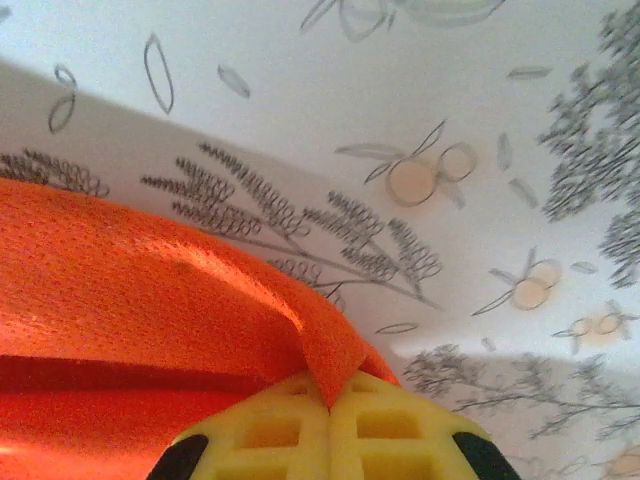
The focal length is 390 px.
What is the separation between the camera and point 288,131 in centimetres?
7.9

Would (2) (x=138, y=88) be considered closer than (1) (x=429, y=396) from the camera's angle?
Yes

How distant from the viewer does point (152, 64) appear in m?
0.071

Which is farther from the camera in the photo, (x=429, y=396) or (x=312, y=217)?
(x=429, y=396)

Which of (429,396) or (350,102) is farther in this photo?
(429,396)

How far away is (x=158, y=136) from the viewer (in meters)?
0.076

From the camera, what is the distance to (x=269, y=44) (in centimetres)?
7.3

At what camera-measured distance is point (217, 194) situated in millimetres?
82

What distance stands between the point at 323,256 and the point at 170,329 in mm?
38

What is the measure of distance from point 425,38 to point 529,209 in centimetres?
4.8

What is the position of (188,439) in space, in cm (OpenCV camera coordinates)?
(-2.2, 3.2, 6.2)

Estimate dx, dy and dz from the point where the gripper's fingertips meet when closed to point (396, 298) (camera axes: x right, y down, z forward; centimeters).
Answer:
(1.7, -2.1, 0.5)

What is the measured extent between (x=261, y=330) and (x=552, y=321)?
0.266 feet

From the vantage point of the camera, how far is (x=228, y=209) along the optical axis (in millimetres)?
83

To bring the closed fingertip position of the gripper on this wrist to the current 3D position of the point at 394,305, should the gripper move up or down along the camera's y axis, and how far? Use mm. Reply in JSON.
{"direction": "up", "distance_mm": 19}

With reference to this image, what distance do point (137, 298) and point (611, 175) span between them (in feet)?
0.372

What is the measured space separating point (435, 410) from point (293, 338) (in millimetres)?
34

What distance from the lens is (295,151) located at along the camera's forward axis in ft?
0.266

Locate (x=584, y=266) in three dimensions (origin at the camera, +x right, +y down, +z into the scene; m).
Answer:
(0.070, 0.007, 0.103)

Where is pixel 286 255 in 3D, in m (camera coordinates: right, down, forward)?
(-0.008, 0.004, 0.089)

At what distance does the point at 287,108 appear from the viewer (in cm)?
7.8

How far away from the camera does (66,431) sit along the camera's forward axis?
9.3cm

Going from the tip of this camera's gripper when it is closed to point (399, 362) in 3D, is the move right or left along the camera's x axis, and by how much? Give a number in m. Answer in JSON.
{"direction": "right", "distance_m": 0.020}

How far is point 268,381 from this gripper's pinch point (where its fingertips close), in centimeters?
1.5

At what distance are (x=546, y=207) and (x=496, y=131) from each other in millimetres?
25
